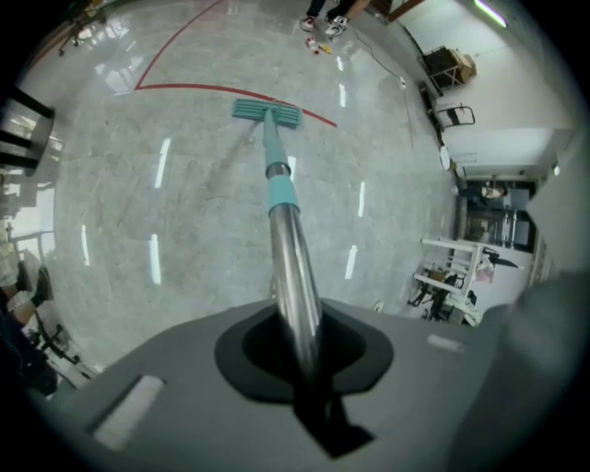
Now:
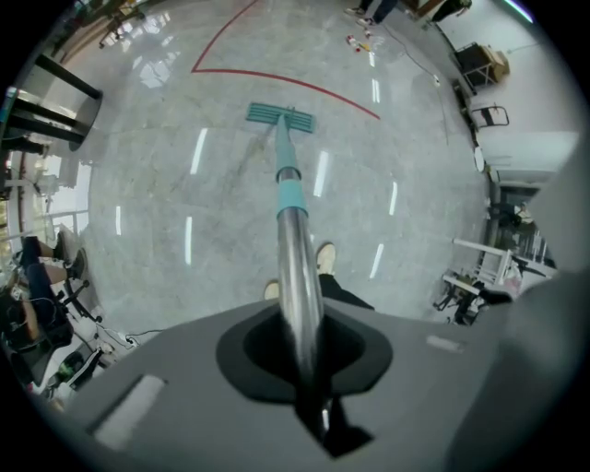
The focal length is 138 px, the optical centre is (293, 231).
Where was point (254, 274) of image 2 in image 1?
[210, 303]
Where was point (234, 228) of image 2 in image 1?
[182, 260]
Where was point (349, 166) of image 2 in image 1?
[302, 182]
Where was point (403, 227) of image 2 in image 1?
[366, 237]
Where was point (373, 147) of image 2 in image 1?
[329, 158]
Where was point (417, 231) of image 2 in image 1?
[381, 239]
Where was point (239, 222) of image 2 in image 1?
[185, 254]
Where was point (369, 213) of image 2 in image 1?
[326, 229]
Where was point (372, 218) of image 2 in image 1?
[331, 233]
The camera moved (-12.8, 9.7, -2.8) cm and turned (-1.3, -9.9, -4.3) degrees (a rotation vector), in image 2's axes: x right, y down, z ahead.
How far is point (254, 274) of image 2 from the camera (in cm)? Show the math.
In image 1: (210, 303)
Lens distortion: too large to triangulate
Depth ≈ 67.6 cm
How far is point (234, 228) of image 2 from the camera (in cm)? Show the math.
In image 1: (182, 260)
Lens distortion: too large to triangulate
Depth ≈ 61.2 cm
